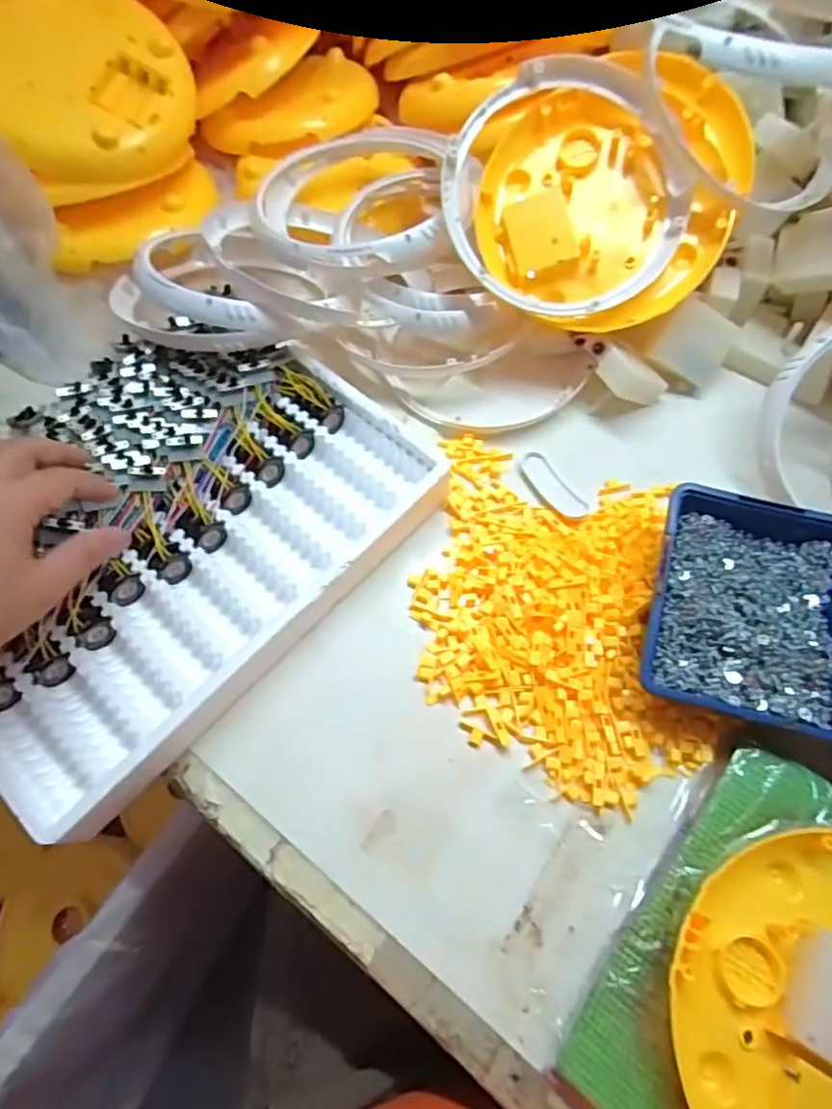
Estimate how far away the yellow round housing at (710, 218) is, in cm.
47.5
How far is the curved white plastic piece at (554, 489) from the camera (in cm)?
47.1
